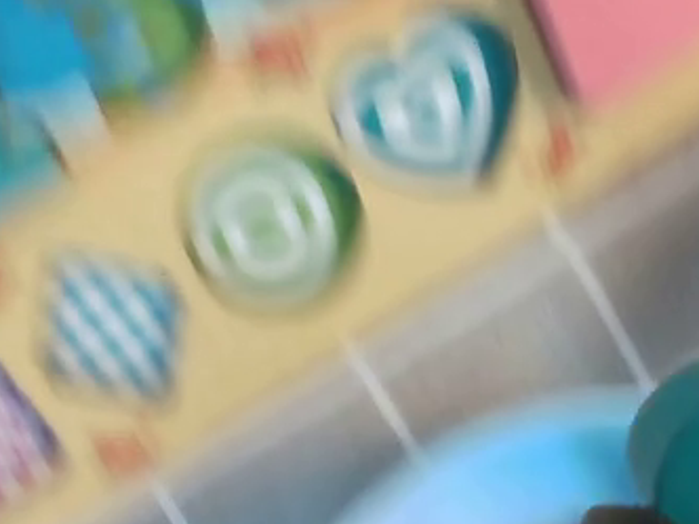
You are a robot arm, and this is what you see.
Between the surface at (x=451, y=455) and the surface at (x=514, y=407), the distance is 0.016 m.
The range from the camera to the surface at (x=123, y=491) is 0.260 m.
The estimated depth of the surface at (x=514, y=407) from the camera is 0.254 m.
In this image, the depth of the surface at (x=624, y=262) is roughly 0.252 m.
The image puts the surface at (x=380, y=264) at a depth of 0.247 m.
